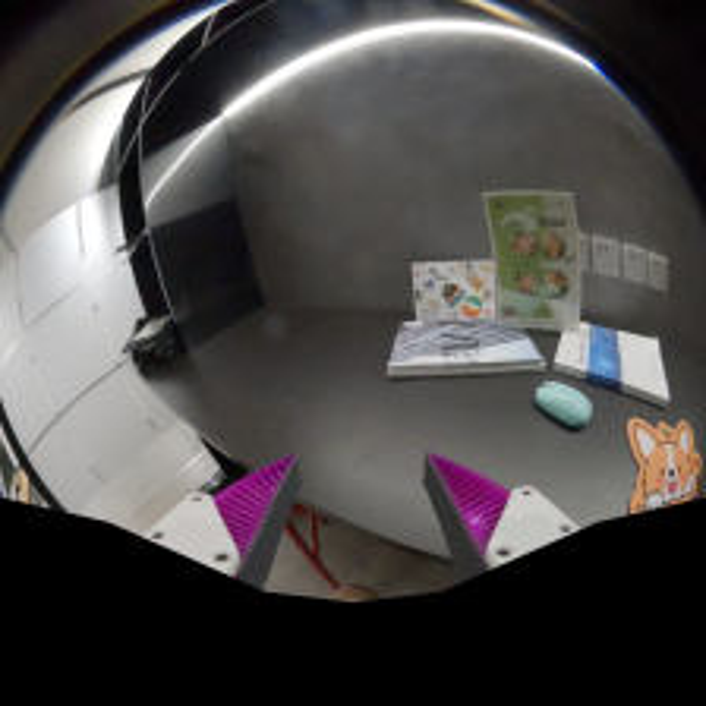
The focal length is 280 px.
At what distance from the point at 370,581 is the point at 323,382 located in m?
0.779

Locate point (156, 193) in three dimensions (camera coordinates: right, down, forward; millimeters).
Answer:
(-735, -589, 680)

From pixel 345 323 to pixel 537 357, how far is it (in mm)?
531

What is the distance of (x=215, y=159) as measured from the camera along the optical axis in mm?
832

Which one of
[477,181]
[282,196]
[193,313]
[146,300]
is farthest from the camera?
[146,300]

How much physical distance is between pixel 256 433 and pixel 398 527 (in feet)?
0.931

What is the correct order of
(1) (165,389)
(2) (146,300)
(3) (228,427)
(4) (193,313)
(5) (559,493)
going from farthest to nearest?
(2) (146,300), (4) (193,313), (1) (165,389), (3) (228,427), (5) (559,493)

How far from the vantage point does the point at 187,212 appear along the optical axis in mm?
810

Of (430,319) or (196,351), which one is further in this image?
(196,351)

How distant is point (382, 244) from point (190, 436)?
4.628 feet

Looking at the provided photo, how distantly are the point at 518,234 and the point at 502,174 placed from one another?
0.164 m

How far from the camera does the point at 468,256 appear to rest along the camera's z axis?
629 mm

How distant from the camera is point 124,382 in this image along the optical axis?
3.321ft

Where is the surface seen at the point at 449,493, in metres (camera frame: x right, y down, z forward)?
(0.042, 0.062, 0.105)

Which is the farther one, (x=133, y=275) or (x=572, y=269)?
(x=133, y=275)

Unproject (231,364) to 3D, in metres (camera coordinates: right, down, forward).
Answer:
(-0.333, 0.032, 0.704)

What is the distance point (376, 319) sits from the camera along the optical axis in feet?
2.564

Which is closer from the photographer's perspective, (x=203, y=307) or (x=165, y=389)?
(x=165, y=389)

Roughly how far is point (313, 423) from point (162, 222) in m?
0.922

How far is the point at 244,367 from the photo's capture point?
0.669 m

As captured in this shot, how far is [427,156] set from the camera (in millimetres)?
541

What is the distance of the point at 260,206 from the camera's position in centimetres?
91.2

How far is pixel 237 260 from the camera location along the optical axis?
1.042 metres
